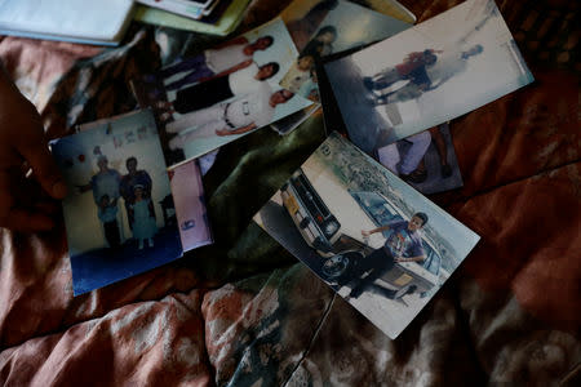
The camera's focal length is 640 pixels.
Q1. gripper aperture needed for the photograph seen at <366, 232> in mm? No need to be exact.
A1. around 97 millimetres

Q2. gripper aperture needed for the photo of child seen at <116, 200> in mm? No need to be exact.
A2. around 95 millimetres

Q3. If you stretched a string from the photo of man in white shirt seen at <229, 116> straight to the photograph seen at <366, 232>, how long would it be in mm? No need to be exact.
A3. around 163 millimetres

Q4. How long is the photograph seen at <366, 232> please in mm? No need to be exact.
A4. around 141 millimetres

